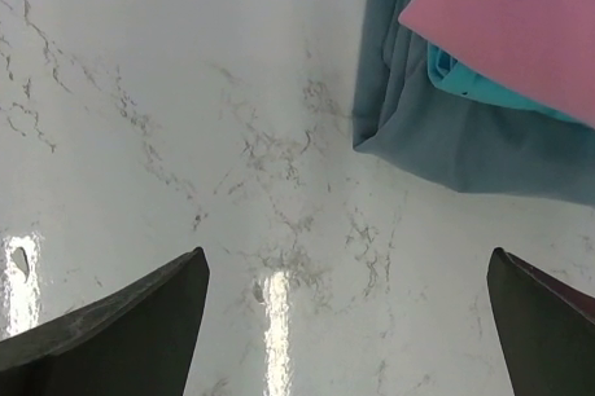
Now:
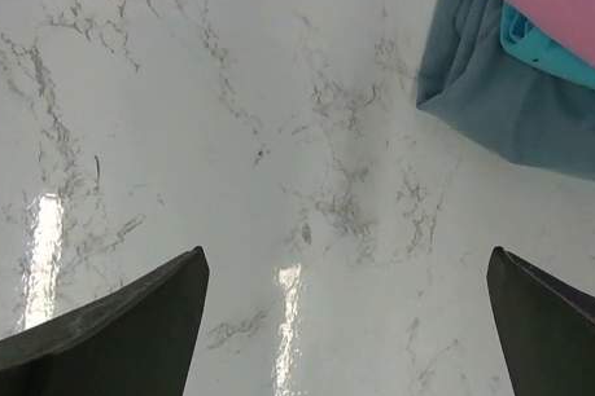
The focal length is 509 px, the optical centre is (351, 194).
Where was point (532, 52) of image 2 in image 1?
[460, 85]
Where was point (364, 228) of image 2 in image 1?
[317, 278]
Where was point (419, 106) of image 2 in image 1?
[357, 148]
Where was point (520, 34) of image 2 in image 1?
[446, 67]
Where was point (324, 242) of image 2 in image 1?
[277, 298]
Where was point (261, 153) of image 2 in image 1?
[198, 217]
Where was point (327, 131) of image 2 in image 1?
[265, 184]
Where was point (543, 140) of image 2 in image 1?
[486, 167]
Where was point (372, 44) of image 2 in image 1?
[300, 88]
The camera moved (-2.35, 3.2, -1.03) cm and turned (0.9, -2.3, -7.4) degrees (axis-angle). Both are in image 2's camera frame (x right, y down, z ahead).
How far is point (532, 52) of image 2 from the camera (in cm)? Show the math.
Match in image 1: (460, 85)
Lens distortion: small
Without the rotation = (460, 85) rotated by (-0.9, 2.3, 7.4) degrees = (494, 109)
Shift in y = 109 − 52 = 57 px
Pixels from centre = 109 − 194 = -85 px
Depth = (focal length × move down − pixels from centre × move ahead) / shift = (509 × 3.2 − (-85) × (-1.03)) / 57 = (1628.8 − 87.55) / 57 = 1541.25 / 57 = 27.0 cm
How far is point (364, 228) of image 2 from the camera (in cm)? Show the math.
Match in image 1: (317, 278)
Lens distortion: small
Without the rotation = (317, 278) rotated by (-0.9, 2.3, 7.4) degrees = (326, 282)
Shift in y = 282 − 228 = 54 px
Pixels from centre = 282 − 194 = 88 px
Depth = (focal length × move down − pixels from centre × move ahead) / shift = (509 × 3.2 − 88 × (-1.03)) / 54 = (1628.8 − (-90.64)) / 54 = 1719.44 / 54 = 31.8 cm
